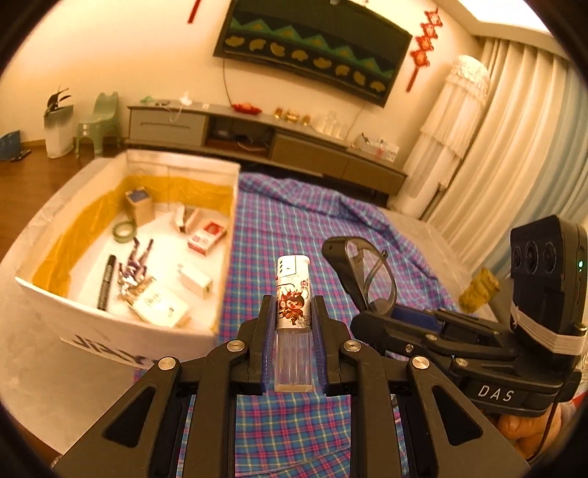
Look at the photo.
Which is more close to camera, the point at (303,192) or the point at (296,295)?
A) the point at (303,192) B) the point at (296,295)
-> B
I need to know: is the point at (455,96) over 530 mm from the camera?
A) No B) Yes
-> B
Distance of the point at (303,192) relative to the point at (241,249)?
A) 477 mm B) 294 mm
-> B
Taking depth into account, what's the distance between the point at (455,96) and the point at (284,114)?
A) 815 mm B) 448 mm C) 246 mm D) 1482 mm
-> D
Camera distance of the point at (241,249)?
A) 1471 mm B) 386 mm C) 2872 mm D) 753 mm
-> B
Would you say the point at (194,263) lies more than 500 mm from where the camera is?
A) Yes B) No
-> B
